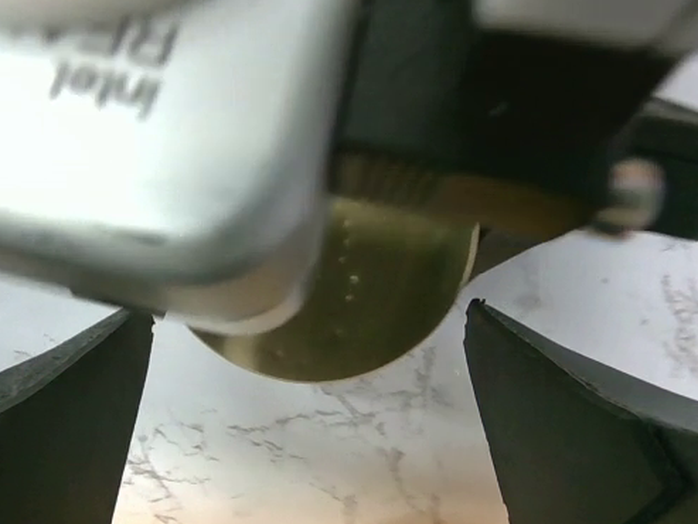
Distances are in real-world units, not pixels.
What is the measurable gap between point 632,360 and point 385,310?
12.0cm

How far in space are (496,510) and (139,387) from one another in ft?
0.498

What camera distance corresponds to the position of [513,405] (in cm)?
11.8

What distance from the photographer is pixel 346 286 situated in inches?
5.40

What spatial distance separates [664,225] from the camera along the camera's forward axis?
9.0 cm

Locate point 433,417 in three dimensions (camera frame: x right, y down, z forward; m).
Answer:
(0.032, 0.059, 0.214)

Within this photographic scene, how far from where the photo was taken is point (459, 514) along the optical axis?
0.221 m

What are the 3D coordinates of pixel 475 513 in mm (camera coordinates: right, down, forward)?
(49, 98, 221)

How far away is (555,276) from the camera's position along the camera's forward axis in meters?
0.203

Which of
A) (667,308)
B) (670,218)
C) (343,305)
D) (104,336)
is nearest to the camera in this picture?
(670,218)

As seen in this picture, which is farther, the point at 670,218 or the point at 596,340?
the point at 596,340

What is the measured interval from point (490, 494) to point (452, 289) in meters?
0.123

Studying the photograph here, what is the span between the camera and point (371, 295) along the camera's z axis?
13.7 cm

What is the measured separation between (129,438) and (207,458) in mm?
95

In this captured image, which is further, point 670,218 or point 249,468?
point 249,468

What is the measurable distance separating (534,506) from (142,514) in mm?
178

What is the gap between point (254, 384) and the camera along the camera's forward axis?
0.701ft

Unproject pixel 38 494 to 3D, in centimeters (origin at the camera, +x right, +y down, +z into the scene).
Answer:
(-5.1, 3.8, 8.8)

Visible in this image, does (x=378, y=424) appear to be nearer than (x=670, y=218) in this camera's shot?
No

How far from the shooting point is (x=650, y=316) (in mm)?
205

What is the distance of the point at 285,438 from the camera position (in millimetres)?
217

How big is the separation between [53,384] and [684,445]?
9.3 centimetres

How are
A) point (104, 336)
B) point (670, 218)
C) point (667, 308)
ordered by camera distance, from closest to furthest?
point (670, 218)
point (104, 336)
point (667, 308)
